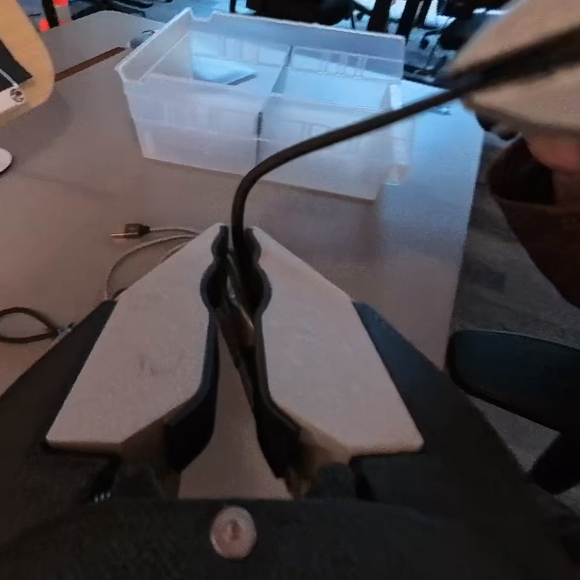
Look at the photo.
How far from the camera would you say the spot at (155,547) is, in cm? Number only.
4.9

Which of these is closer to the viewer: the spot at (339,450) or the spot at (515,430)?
spot at (339,450)

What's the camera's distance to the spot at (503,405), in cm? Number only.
37.8

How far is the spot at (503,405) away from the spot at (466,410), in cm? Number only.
34.7

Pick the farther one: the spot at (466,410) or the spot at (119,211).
spot at (119,211)

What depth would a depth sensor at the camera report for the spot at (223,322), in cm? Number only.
18.8

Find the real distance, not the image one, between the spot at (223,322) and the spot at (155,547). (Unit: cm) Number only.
14.2

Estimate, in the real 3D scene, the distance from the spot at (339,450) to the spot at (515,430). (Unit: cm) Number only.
128.6

